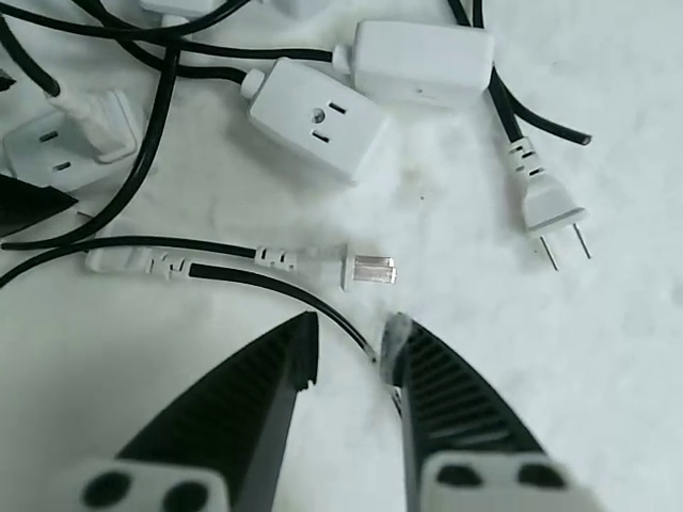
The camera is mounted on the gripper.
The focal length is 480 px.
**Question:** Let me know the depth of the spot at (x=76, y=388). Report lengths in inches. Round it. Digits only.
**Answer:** 8

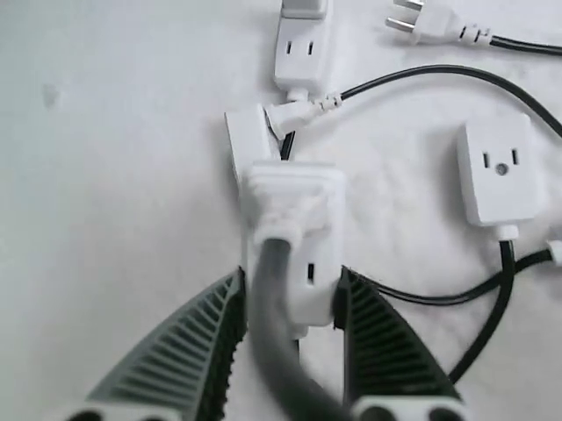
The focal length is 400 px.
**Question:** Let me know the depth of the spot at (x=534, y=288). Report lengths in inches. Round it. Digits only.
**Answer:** 7

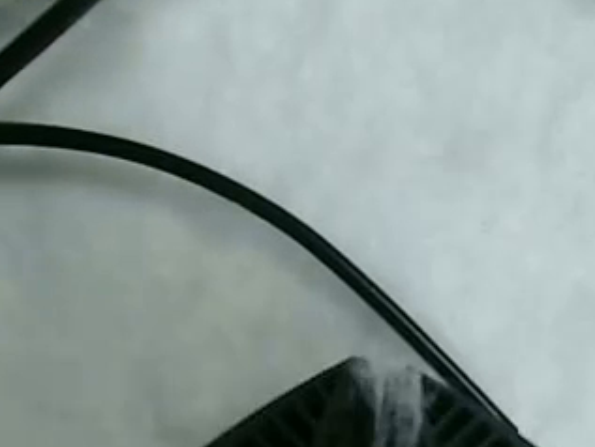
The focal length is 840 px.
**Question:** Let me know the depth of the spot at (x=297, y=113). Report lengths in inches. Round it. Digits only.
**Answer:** 6

